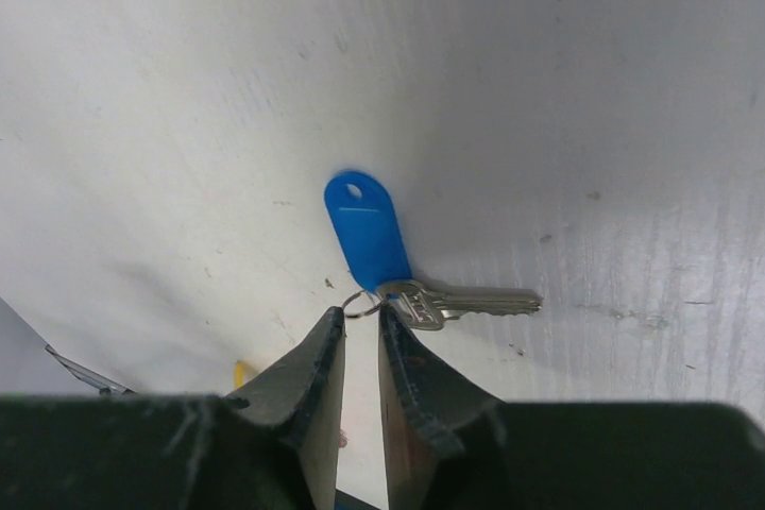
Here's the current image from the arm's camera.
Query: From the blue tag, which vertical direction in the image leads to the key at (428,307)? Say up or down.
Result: Down
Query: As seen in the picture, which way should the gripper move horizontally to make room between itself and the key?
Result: Left
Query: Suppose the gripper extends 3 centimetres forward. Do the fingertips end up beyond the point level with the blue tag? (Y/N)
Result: Y
